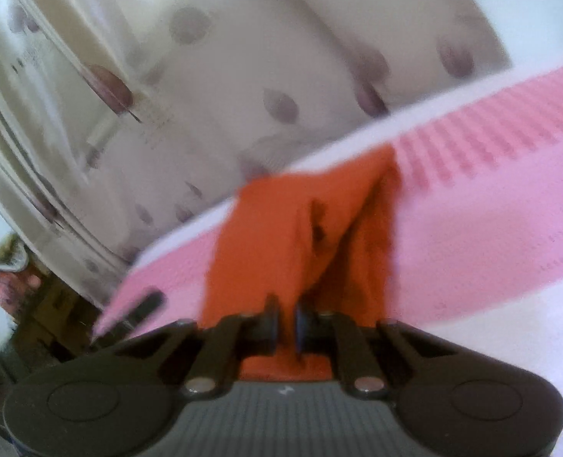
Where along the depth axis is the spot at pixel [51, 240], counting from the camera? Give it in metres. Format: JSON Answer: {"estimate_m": 0.941}
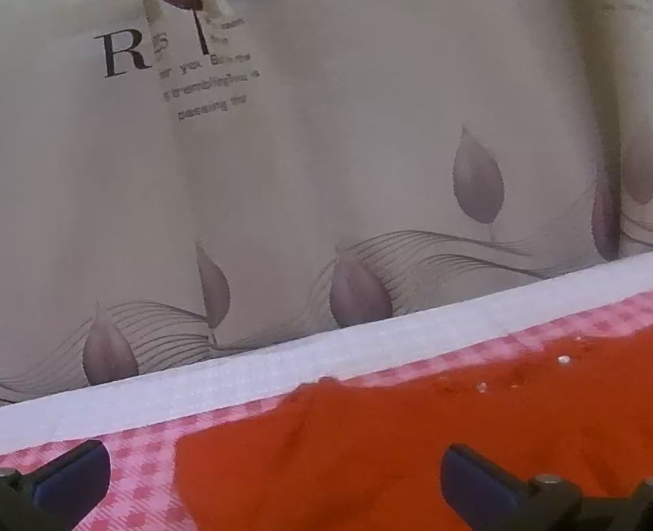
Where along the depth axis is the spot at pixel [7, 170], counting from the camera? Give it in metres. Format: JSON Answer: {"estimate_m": 0.378}
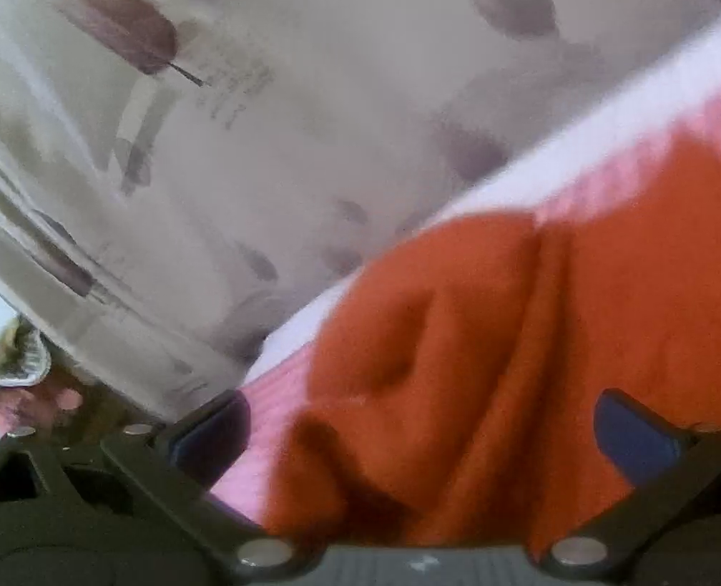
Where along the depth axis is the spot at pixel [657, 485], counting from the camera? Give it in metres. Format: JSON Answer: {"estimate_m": 0.068}
